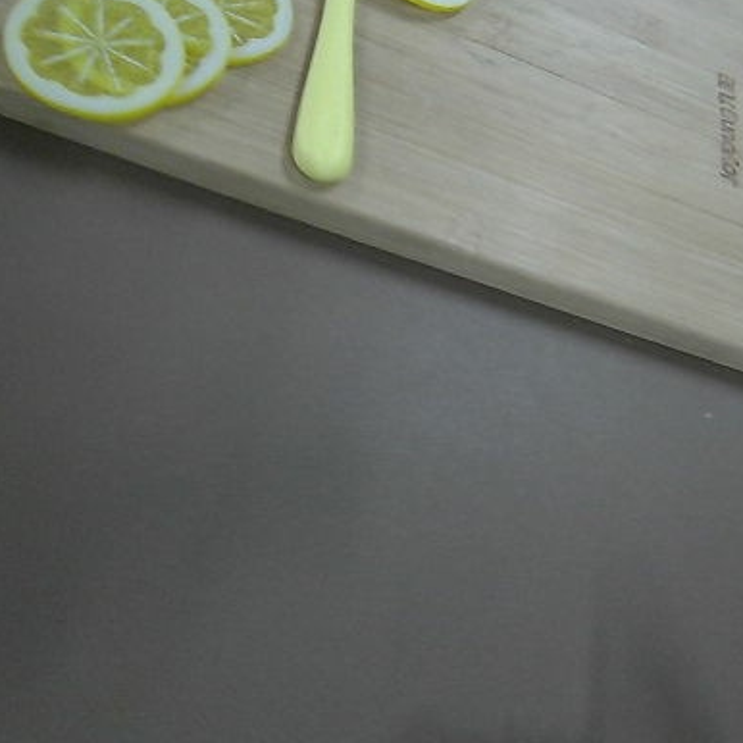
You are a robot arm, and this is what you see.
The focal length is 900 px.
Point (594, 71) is 1.7 centimeters above the table.
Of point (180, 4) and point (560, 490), point (560, 490) is lower.
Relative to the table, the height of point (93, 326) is 0.0 centimeters.
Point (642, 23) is 1.6 centimeters above the table.
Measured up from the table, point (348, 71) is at 2.4 centimeters.
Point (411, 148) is 1.6 centimeters above the table.
